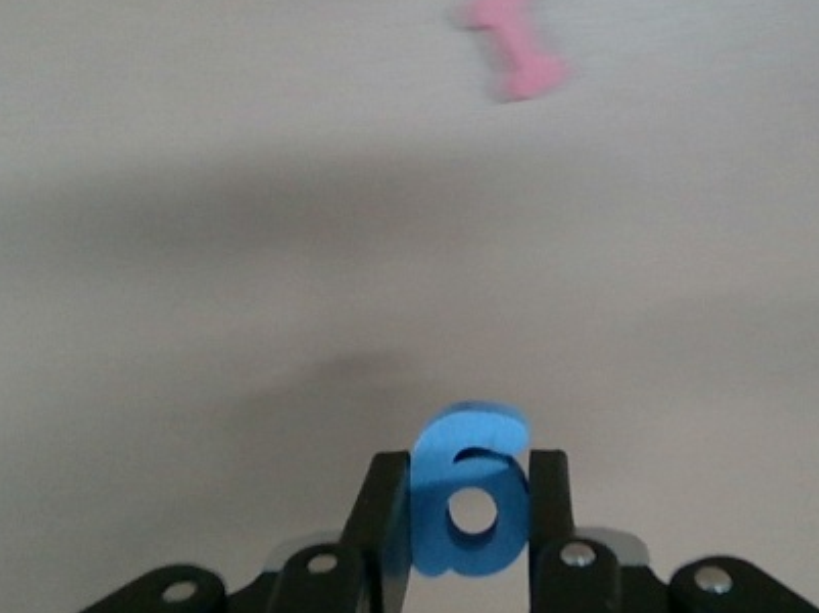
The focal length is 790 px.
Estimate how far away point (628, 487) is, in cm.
24.5
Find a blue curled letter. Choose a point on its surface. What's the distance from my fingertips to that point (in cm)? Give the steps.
Where the fingertips would meet: pixel (469, 491), depth ≈ 16.4 cm
Blue curled letter: pixel (468, 446), depth ≈ 14.7 cm
Forward = object depth - fingertip depth = 14.7 - 16.4 = -1.7 cm
Right of the fingertips ≈ 0.1 cm
Down from the fingertips ≈ -1.5 cm
Total distance = √(forward² + right² + down²) = √((-1.7)² + 0.1² + (-1.5)²) = 2.3 cm
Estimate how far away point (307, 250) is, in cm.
22.7
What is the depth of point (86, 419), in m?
0.229
